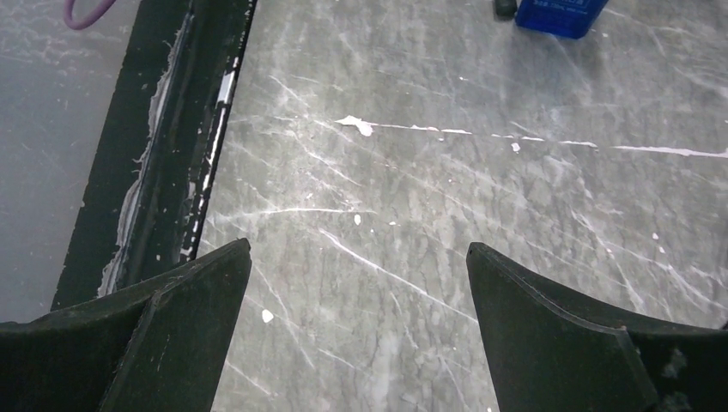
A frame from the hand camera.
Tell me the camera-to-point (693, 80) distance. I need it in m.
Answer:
0.299
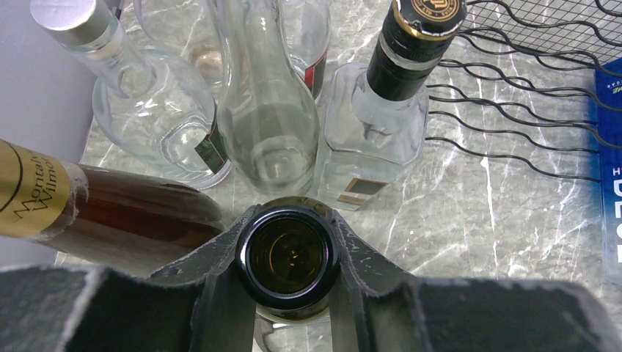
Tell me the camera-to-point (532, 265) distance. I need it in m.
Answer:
0.371
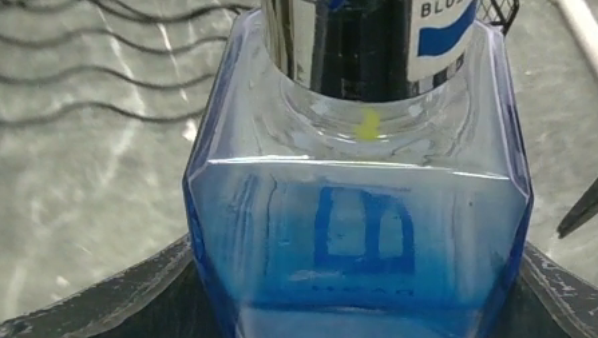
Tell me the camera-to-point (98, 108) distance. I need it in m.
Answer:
0.444
